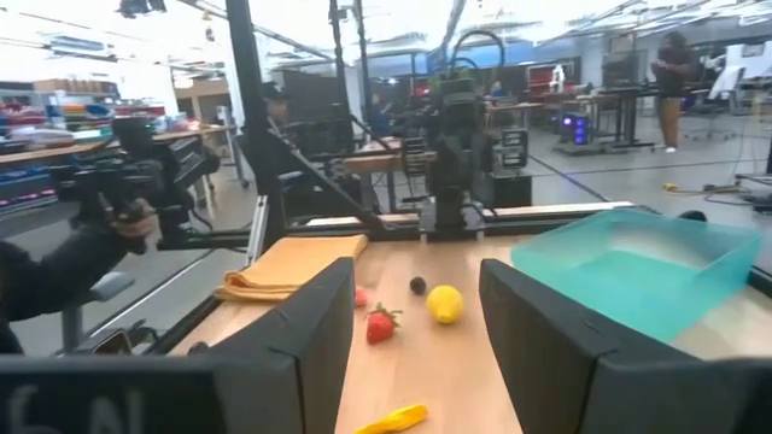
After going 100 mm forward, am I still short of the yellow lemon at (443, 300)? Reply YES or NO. YES
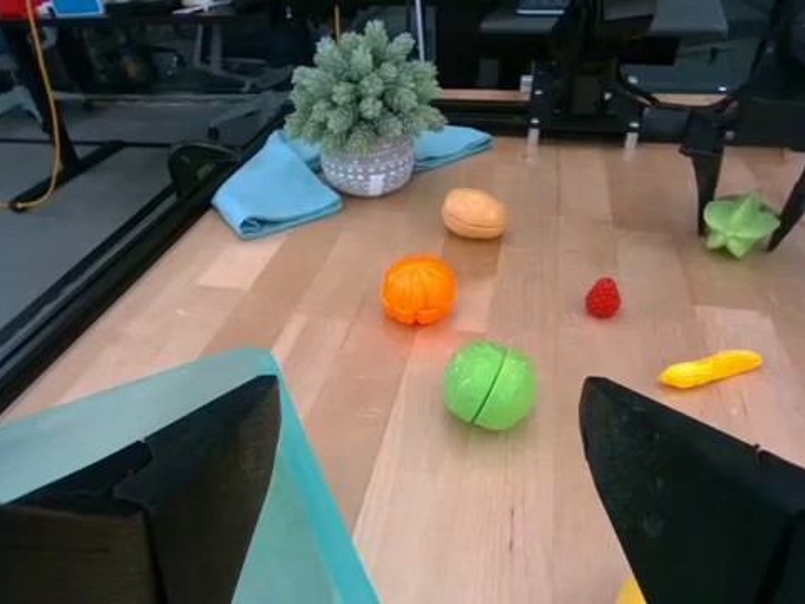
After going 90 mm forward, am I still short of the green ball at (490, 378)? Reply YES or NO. YES
